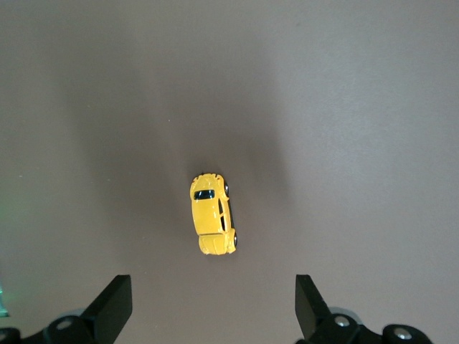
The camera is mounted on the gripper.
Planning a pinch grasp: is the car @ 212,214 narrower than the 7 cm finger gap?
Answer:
yes
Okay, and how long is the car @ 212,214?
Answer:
about 10.5 cm
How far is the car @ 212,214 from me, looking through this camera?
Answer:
about 32.8 cm
